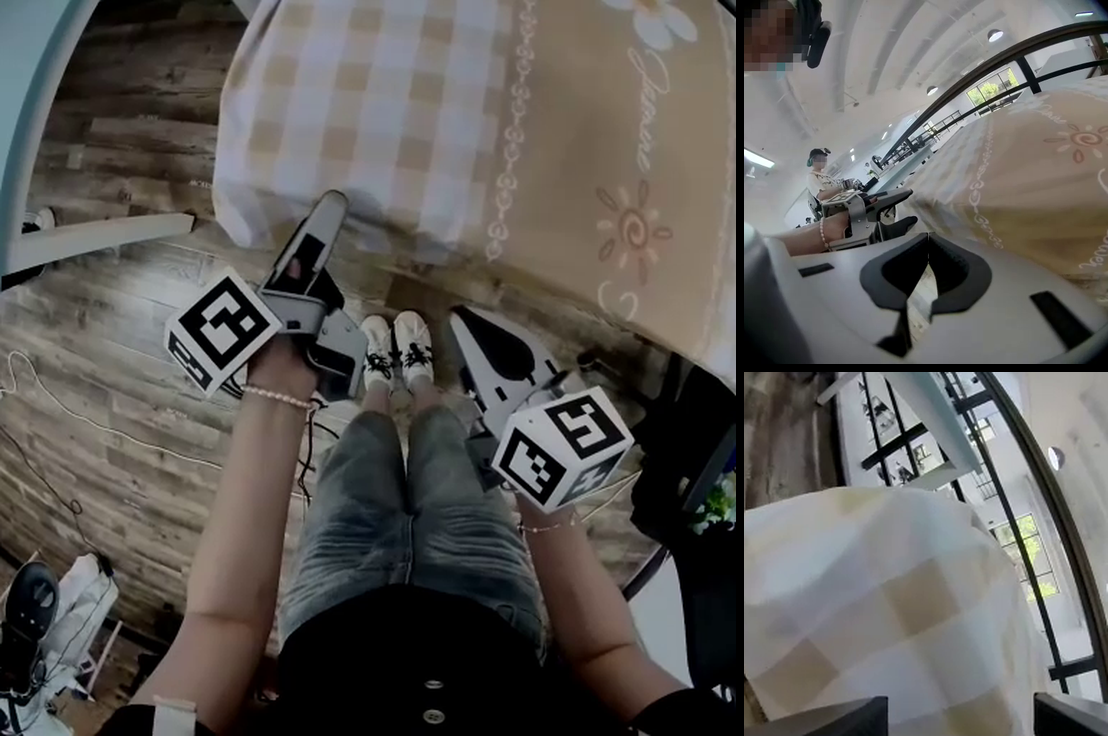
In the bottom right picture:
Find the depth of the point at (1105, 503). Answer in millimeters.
4015 millimeters
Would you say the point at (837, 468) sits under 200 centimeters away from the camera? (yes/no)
yes
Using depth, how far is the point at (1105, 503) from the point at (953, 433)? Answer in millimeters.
5546 millimeters
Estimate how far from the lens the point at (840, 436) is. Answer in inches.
50.1 inches
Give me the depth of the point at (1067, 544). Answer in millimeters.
722 millimeters
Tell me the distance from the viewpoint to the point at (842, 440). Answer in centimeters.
125.5 centimeters
